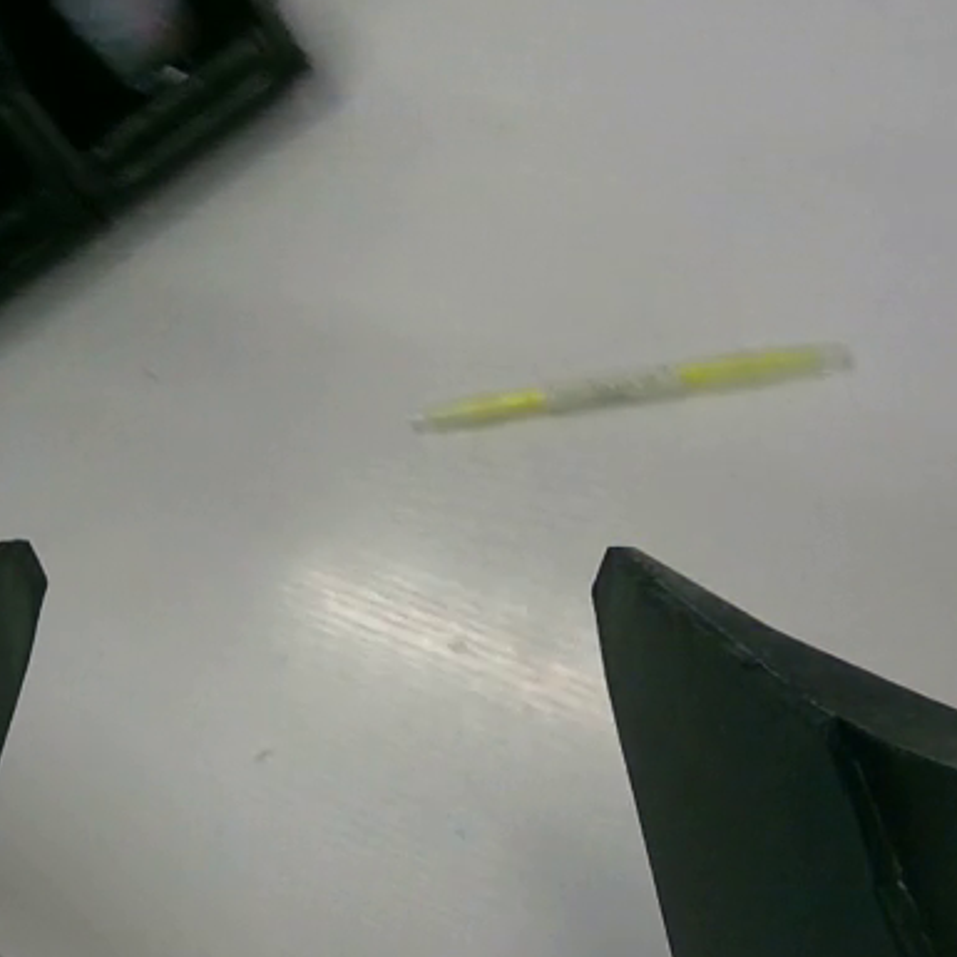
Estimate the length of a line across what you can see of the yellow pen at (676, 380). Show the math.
Real size ≈ 15.2 cm
Opposite edges: (416, 424), (848, 352)
Size in the image = √((848 − 416)² + (424 − 352)²) = 438 px
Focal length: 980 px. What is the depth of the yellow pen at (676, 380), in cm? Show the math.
Distance from the camera = focal length × real size / size in the image = 980 × 15.2 / 438 = 34.0 cm
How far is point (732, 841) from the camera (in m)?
0.097
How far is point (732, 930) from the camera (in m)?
0.097
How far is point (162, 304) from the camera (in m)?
0.452
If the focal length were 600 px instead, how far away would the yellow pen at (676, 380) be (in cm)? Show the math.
Distance from the camera = focal length × real size / size in the image = 600 × 15.2 / 438 = 20.8 cm
